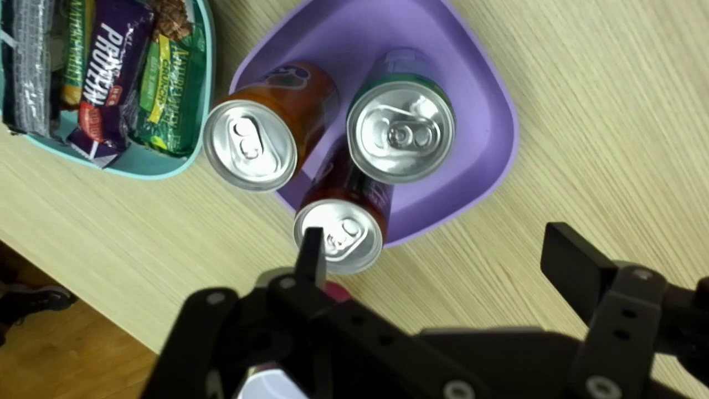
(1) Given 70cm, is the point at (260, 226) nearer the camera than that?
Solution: Yes.
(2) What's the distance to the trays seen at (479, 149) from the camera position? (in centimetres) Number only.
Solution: 30.9
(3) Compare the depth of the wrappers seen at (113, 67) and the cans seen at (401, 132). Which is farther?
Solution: wrappers
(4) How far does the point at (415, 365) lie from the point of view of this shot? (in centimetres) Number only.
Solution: 7.4
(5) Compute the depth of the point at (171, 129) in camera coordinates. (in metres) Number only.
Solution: 0.308
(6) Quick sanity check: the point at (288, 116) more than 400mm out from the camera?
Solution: No.
